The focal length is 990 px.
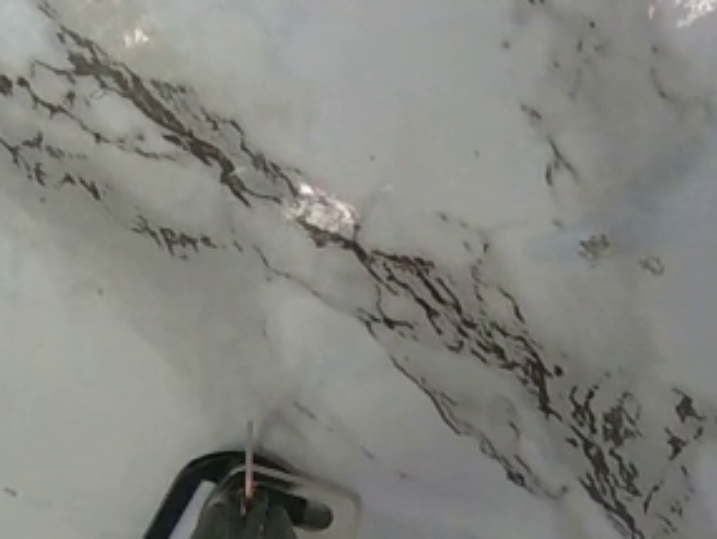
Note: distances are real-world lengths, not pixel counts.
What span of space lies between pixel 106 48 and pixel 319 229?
0.038 m

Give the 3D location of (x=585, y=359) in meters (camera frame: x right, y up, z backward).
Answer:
(0.032, -0.013, -0.141)

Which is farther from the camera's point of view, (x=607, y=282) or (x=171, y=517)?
(x=171, y=517)

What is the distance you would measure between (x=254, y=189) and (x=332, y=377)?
0.031m

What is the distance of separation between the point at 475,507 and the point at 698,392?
3.7cm

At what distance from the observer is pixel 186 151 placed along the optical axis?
0.141 meters

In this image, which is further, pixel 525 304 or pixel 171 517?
pixel 171 517

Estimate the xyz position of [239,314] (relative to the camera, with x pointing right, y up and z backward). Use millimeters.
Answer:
(-18, -7, -148)

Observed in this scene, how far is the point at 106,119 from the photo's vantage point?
0.141 metres

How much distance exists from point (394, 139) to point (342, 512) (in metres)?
0.061

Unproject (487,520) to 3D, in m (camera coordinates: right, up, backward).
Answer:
(0.020, -0.039, -0.152)

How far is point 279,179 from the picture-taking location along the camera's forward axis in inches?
5.50

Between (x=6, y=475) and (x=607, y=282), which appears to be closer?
(x=607, y=282)

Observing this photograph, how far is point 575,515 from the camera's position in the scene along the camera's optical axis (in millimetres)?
149

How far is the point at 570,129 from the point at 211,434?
7.2 centimetres

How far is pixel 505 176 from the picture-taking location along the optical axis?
13.4 centimetres

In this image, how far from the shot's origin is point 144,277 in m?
0.149

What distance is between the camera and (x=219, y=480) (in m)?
0.159

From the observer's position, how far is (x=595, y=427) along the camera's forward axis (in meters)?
0.144

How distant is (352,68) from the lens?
133mm

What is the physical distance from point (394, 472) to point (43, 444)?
0.198ft
